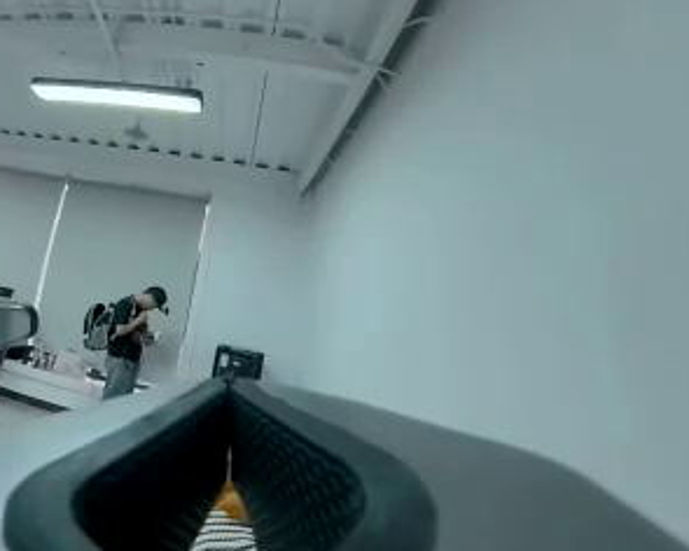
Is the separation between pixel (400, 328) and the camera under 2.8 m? Yes.
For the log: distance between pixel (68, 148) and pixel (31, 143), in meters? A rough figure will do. 0.5 m.
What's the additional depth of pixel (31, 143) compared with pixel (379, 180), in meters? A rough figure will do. 0.5 m.
